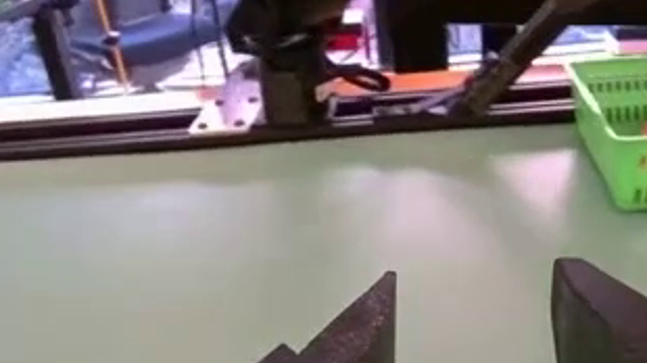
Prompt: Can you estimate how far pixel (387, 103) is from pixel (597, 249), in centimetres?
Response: 25 centimetres

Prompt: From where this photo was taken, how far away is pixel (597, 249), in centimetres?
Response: 37 centimetres

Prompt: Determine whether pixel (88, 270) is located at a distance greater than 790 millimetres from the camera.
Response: nope

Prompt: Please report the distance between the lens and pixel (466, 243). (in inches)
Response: 15 inches

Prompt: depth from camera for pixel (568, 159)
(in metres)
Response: 0.47 metres

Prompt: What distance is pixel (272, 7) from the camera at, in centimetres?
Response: 51 centimetres

